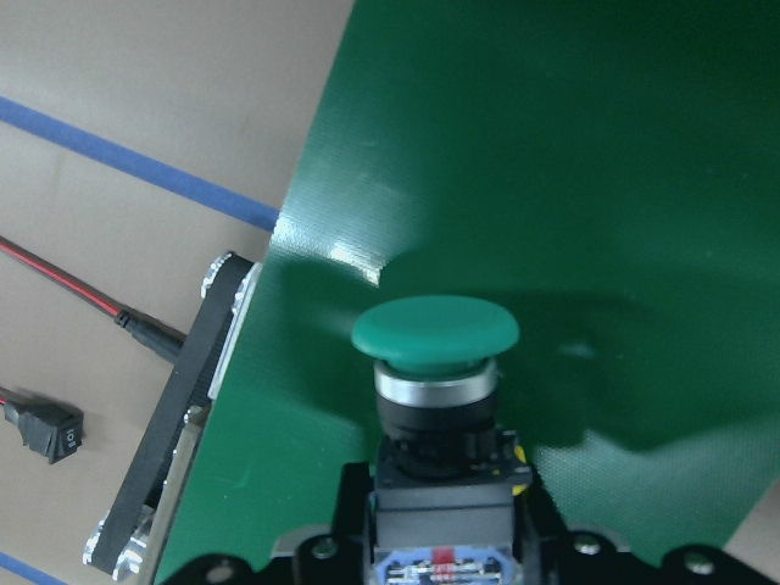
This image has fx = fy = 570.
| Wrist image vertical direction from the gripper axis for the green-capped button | up |
